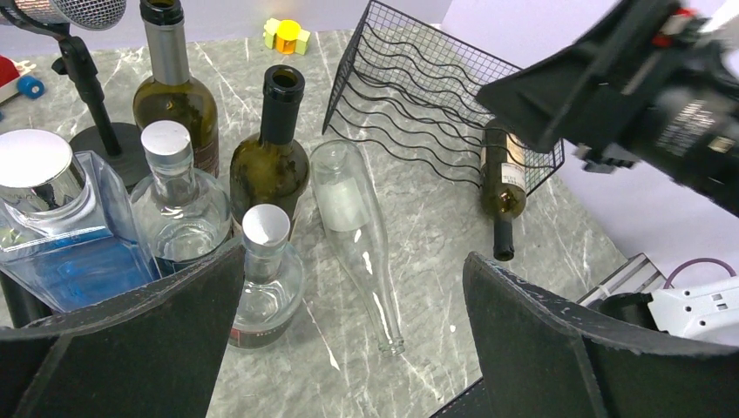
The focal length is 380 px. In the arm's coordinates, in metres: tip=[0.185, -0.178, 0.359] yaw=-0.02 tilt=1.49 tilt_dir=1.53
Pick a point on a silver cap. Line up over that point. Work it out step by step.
Silver cap: at (42, 174)
Going straight down, the gripper lands at: (262, 389)
Offset right in the picture ≈ -0.135 m
Offset up in the picture ≈ 0.036 m
Picture right, in the arm's axes = (cos(yaw), sin(yaw)) = (cos(-0.02), sin(-0.02)) = (1.000, -0.020)
Picture up, in the arm's axes = (-sin(yaw), cos(yaw)) = (0.020, 1.000)
Move = offset right × picture right + offset up × picture up = -0.135 × (1.000, -0.020) + 0.036 × (0.020, 1.000) = (-0.134, 0.039) m
New position = tip + move = (0.185, -0.178) + (-0.134, 0.039) = (0.051, -0.139) m
Length of the move = √((-0.134)² + 0.039²) = 0.140 m
Lined up before moving (within 0.02 m)? 0.140 ≥ 0.02, so no
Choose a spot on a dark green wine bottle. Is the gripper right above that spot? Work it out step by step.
Dark green wine bottle: at (270, 167)
Going straight down, the gripper lands at: (262, 389)
Offset right in the picture ≈ -0.039 m, after correcting for the viewing angle (in raw pixels, the point is right of the landing spot)
Offset up in the picture ≈ 0.148 m
Picture right, in the arm's axes = (cos(yaw), sin(yaw)) = (cos(-0.02), sin(-0.02)) = (1.000, -0.020)
Picture up, in the arm's axes = (-sin(yaw), cos(yaw)) = (0.020, 1.000)
Move = offset right × picture right + offset up × picture up = -0.039 × (1.000, -0.020) + 0.148 × (0.020, 1.000) = (-0.036, 0.149) m
New position = tip + move = (0.185, -0.178) + (-0.036, 0.149) = (0.149, -0.029) m
Length of the move = √((-0.036)² + 0.149²) = 0.153 m
Lined up (within 0.02 m)? 0.153 ≥ 0.02, so no
